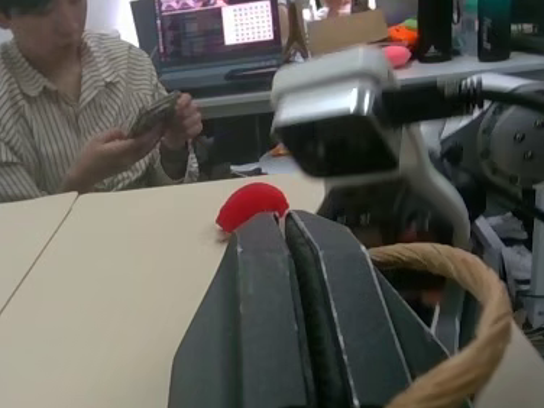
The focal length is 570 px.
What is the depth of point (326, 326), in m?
0.065
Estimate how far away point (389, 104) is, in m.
0.222
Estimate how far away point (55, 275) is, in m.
0.576
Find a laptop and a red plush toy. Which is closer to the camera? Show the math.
Laptop: pixel (217, 26), depth ~ 145.3 cm
Red plush toy: pixel (256, 198), depth ~ 57.0 cm
Compare the depths: 57.0 < 145.3
Answer: red plush toy
